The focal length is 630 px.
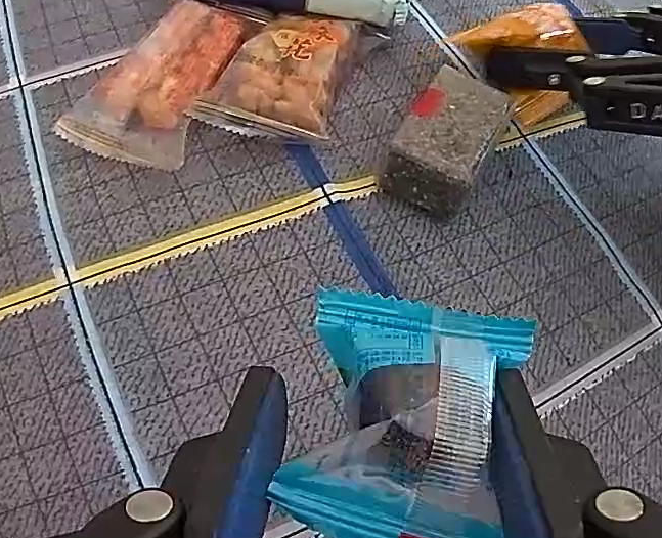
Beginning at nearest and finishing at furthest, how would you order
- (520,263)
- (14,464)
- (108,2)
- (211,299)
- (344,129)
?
1. (14,464)
2. (211,299)
3. (520,263)
4. (344,129)
5. (108,2)

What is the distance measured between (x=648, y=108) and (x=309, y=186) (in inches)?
5.28

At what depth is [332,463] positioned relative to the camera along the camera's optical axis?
0.350 ft

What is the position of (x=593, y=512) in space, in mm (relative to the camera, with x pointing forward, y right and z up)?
(71, 33, -32)

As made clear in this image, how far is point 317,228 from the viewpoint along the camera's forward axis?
0.793 ft

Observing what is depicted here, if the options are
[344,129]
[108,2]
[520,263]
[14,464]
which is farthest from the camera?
[108,2]

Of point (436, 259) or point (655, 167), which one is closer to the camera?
point (436, 259)

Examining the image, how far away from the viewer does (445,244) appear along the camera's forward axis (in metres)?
0.246

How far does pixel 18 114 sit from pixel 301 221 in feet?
0.453

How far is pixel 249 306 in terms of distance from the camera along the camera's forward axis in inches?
8.73

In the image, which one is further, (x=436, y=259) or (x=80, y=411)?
(x=436, y=259)

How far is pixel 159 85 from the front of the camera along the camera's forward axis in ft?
0.801

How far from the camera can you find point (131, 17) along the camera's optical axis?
29.0 cm

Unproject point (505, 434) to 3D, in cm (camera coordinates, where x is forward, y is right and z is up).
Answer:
(9.4, 2.7, -2.6)

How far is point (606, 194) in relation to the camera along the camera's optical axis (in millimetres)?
272

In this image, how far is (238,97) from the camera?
24.1 centimetres

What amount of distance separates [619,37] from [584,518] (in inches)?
10.67

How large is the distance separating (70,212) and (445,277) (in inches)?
5.80

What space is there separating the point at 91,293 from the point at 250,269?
0.059m

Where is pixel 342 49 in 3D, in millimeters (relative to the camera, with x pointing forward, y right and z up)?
(264, 4, 95)

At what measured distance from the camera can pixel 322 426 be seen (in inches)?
7.99

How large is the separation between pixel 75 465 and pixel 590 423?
0.590 feet

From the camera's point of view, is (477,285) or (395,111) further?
(395,111)
